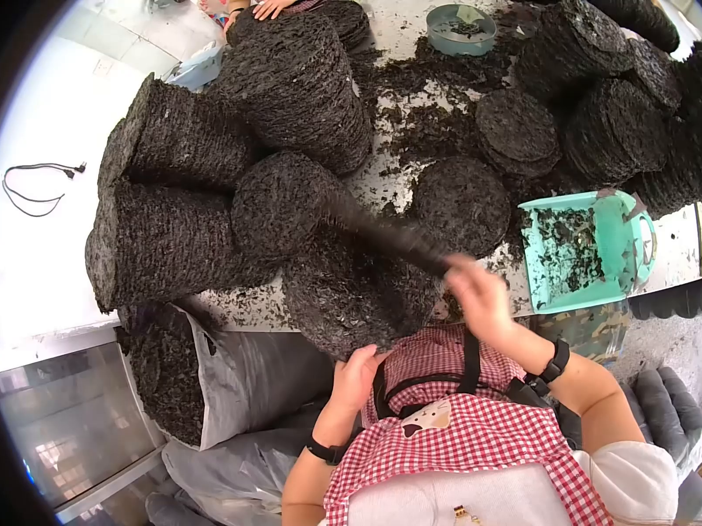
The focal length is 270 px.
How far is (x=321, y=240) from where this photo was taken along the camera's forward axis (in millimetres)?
403

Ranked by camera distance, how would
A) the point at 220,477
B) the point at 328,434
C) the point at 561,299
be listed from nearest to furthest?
the point at 328,434 < the point at 561,299 < the point at 220,477

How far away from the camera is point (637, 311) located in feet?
2.61

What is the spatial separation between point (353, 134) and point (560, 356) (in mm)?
523

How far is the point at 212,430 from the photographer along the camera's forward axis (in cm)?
61.0

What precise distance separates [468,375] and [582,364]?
18.0 centimetres

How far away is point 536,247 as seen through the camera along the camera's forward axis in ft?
1.62

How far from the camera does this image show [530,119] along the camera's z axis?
0.44 m

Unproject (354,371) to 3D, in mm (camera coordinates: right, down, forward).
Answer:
(1, 137, 322)

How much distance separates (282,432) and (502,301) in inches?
30.14

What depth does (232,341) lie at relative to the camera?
2.624 ft

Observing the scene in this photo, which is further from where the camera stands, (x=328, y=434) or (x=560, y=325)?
(x=560, y=325)

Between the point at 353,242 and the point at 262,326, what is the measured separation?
1.435 feet

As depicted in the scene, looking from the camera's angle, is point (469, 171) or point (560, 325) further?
point (560, 325)

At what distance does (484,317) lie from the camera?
0.28 meters

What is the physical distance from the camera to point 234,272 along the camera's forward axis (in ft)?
1.73

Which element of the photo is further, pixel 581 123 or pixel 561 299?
pixel 561 299

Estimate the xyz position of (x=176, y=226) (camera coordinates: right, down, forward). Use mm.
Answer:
(-287, -61, 369)

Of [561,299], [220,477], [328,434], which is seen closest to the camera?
[328,434]

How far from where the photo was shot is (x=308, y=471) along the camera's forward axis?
29.6cm

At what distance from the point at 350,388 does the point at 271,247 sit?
0.866 feet

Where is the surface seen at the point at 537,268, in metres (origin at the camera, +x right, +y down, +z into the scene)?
(0.410, 0.009, 0.495)

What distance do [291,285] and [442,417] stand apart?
253 millimetres
